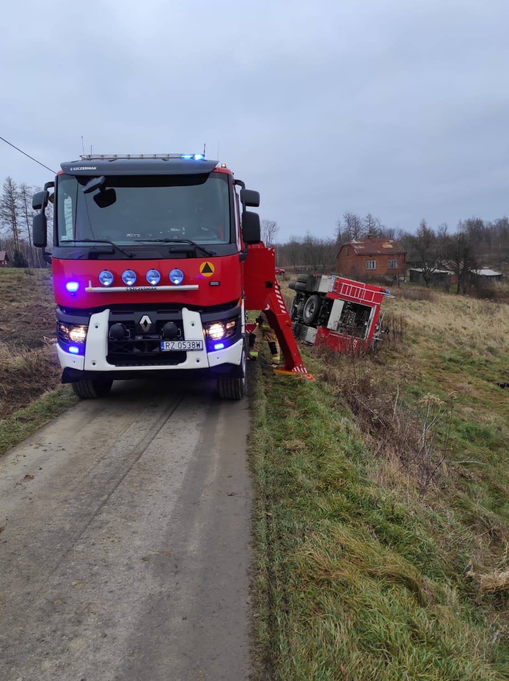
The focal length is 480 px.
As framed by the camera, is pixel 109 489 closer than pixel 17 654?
No

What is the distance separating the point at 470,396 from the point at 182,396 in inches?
323

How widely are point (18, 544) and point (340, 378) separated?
6.89 metres

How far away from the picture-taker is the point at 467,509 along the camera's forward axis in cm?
507

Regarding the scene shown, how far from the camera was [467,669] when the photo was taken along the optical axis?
2165 mm

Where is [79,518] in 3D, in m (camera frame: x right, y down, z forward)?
(-1.34, 1.36, 3.65)

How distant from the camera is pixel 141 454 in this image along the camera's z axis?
4951 mm

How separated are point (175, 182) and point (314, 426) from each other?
3.41 m

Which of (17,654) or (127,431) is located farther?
(127,431)

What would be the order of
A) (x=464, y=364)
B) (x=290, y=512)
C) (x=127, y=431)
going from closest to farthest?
(x=290, y=512)
(x=127, y=431)
(x=464, y=364)

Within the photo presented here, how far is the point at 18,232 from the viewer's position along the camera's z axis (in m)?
64.3

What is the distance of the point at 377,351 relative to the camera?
15525 millimetres

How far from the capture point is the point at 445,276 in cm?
5119

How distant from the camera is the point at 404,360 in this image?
15.4 metres

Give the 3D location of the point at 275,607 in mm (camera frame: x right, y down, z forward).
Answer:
(118, 1487, 2656)

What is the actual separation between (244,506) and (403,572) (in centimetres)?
137

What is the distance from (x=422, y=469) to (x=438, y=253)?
172 feet

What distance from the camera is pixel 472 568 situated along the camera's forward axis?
3158 mm

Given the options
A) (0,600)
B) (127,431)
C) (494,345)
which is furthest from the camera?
(494,345)

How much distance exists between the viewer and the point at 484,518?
4.81 meters

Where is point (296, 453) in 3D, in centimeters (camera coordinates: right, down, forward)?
(43, 116, 490)

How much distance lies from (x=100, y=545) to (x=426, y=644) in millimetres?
2141

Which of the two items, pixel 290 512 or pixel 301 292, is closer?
pixel 290 512
